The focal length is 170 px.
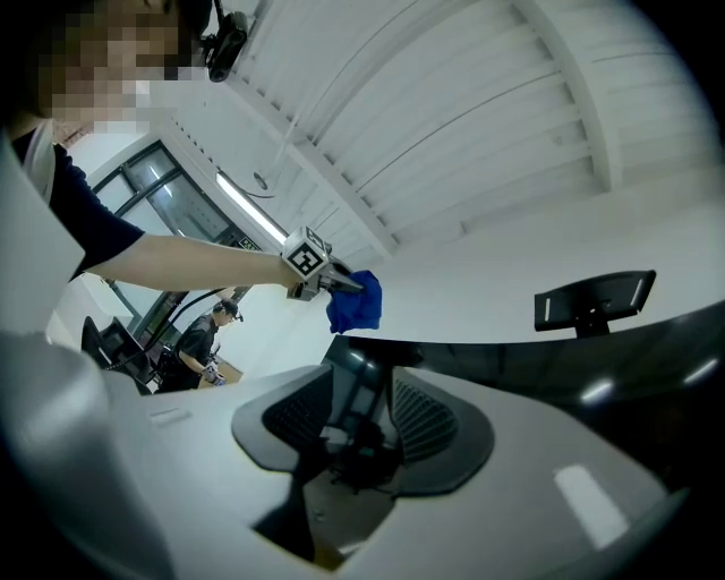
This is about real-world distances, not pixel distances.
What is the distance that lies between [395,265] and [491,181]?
3.265 feet

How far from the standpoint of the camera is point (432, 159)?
3.190ft

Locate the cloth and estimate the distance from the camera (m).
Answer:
(355,300), 0.409 m

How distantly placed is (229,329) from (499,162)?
321.1 cm

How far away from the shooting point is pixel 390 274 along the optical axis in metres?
1.506

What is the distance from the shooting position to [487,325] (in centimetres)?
67.6

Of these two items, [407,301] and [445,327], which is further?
[407,301]

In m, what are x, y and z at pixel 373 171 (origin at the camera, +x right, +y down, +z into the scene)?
(0.072, -0.900, 1.222)

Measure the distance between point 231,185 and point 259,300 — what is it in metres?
1.561

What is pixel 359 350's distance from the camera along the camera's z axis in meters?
0.386

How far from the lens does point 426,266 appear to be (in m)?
1.233

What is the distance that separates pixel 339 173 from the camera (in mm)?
1332

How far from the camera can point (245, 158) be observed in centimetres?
153.4

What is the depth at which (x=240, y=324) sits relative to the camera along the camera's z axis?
6.666 feet

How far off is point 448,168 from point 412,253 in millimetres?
725

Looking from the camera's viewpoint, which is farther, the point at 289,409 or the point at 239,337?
the point at 239,337

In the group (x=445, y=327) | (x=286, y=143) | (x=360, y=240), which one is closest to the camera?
(x=445, y=327)

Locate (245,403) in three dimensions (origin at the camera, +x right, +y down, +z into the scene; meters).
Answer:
(-0.047, 0.047, 0.051)
